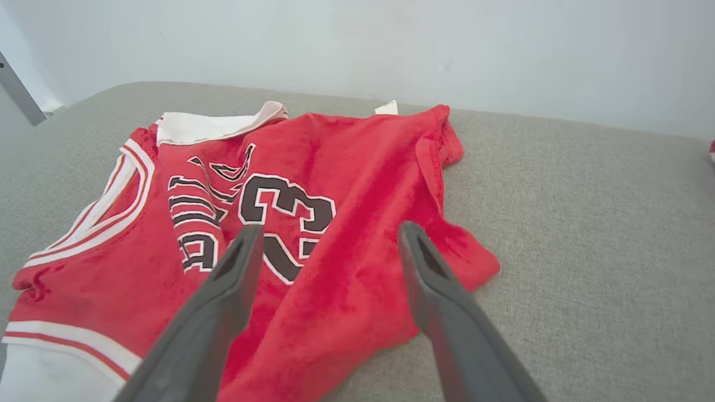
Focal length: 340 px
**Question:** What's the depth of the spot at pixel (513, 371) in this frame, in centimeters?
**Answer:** Somewhere near 6.1 cm.

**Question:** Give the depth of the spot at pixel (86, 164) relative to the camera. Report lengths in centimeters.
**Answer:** Close to 34.8 cm.

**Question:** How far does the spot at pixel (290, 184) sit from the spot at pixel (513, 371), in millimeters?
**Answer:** Just about 221 mm.

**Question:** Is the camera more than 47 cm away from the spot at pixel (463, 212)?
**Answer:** nope

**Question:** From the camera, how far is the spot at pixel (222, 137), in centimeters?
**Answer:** Roughly 33.3 cm.

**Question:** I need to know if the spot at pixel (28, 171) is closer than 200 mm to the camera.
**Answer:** nope

